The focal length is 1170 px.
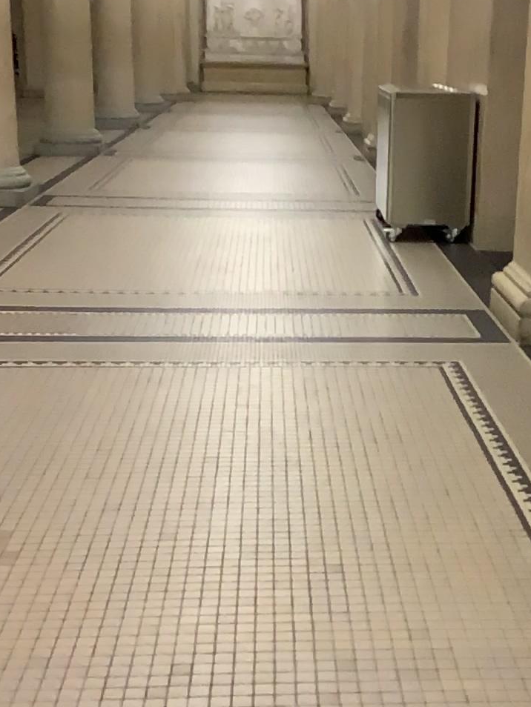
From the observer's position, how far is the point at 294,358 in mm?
4924

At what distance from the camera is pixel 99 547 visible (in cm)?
313

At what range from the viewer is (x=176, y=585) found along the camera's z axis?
2.91 metres

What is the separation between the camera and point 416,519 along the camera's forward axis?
3278mm

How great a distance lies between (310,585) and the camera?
9.50ft

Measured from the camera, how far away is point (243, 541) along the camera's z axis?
315cm

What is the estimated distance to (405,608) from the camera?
2.78 metres

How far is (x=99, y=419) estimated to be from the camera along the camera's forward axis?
163 inches
